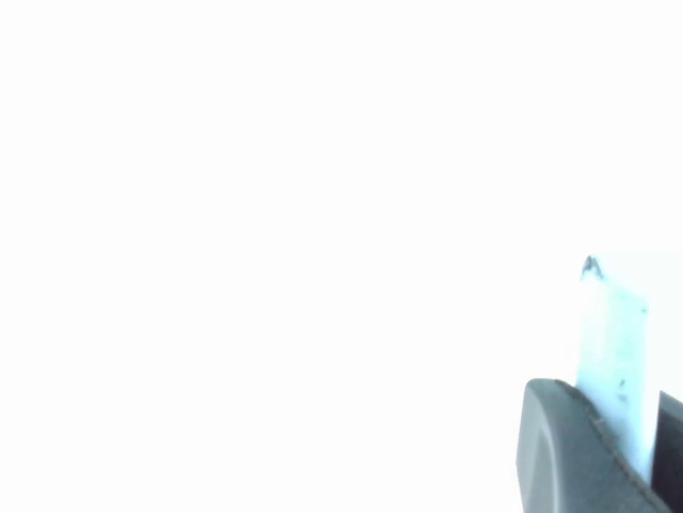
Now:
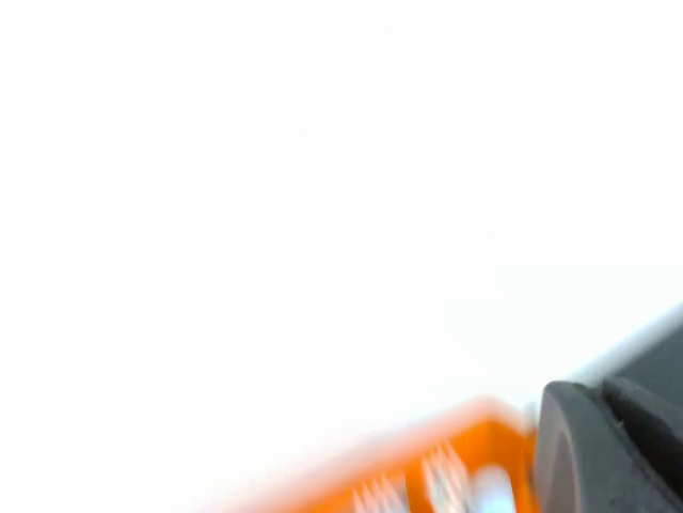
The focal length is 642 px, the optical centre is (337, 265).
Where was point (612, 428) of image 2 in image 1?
on the gripper
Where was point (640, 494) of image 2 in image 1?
on the gripper
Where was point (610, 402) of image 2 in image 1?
on the gripper
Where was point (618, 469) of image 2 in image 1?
on the gripper
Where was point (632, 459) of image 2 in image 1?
on the gripper
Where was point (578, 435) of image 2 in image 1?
on the gripper
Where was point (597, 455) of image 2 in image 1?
on the gripper
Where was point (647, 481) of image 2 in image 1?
on the gripper
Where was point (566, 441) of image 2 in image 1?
on the gripper
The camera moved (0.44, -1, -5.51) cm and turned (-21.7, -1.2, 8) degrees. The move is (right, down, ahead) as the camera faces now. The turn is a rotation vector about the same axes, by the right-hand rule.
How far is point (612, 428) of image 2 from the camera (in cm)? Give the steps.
Same point in image 1: it moves with the camera, so can't triangulate
Depth: about 9.1 cm
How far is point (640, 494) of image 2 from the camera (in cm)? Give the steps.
Same point in image 1: it moves with the camera, so can't triangulate
Depth: about 7.5 cm
